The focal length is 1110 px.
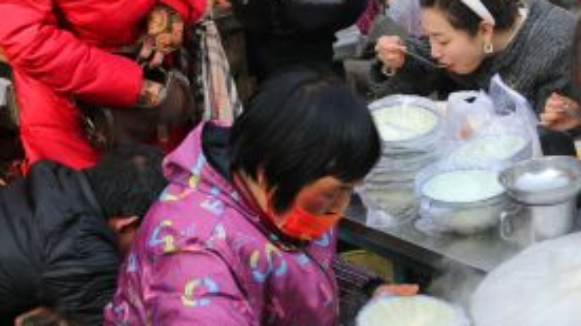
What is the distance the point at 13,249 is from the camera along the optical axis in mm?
3199

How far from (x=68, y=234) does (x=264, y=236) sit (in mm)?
768

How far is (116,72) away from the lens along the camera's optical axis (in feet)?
13.9

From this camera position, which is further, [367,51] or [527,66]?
[367,51]

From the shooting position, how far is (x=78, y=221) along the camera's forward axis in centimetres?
309

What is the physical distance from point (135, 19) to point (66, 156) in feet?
2.07

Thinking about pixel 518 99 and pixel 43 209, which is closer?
pixel 43 209

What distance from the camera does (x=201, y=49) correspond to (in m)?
4.66

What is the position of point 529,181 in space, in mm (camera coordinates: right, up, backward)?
(695, -56, -3236)

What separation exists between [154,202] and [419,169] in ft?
3.76

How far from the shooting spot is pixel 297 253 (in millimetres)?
2650

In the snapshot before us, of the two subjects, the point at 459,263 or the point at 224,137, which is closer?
the point at 224,137

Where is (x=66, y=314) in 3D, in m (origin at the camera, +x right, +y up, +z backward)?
(-0.64, -0.43, -3.10)

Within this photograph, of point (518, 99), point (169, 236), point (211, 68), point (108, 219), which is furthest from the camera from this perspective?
point (211, 68)

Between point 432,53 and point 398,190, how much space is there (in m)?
1.06

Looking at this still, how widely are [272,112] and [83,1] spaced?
6.33 feet

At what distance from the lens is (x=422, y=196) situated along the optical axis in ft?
11.1

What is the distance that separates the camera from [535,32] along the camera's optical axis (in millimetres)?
4423

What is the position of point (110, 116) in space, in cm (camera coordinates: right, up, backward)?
(-71, 18, -434)

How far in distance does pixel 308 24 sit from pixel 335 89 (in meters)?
2.61

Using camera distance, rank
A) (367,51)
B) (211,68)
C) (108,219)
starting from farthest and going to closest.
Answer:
(367,51)
(211,68)
(108,219)

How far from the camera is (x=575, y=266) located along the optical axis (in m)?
2.67

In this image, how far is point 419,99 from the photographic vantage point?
4086 millimetres
